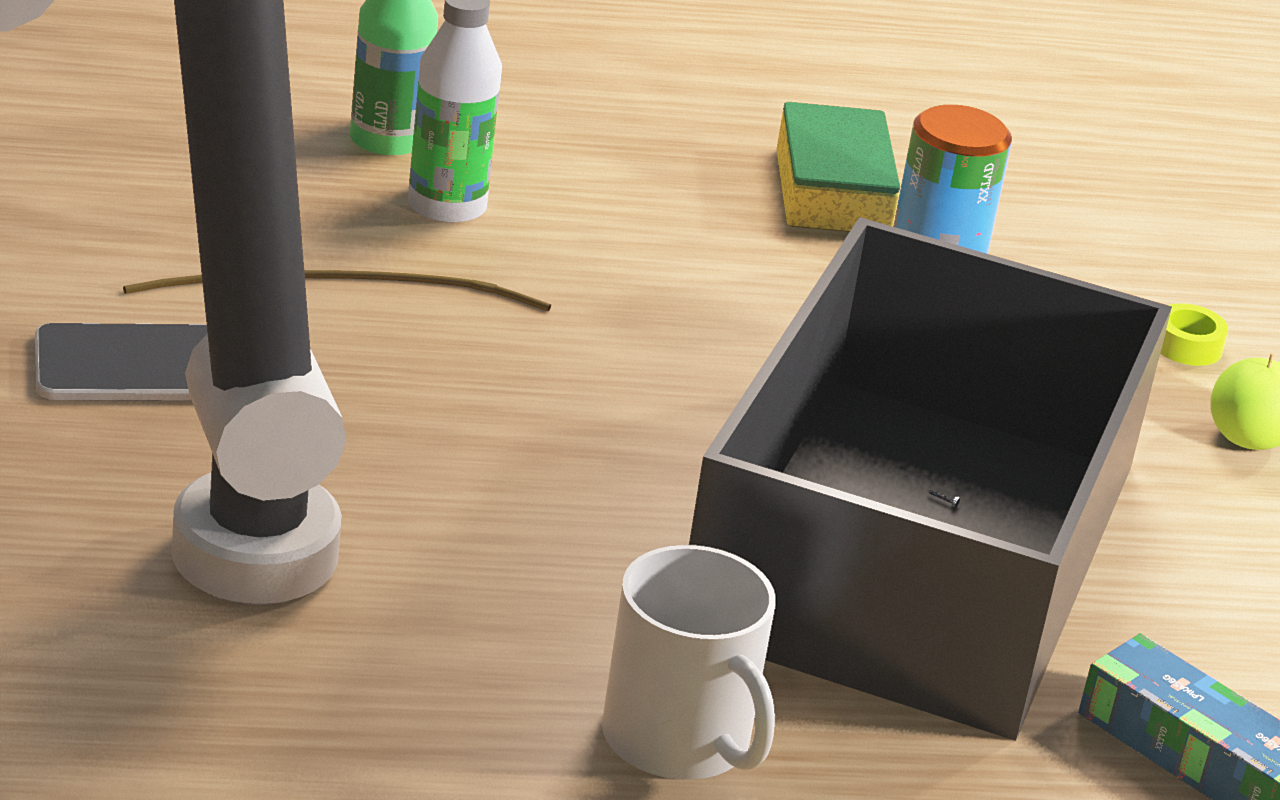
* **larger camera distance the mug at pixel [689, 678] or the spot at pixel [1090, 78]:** The spot at pixel [1090, 78]
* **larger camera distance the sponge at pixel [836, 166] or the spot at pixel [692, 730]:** The sponge at pixel [836, 166]
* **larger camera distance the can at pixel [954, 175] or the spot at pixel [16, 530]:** The can at pixel [954, 175]
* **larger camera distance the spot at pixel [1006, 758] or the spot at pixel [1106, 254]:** The spot at pixel [1106, 254]
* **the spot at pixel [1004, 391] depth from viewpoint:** 190cm
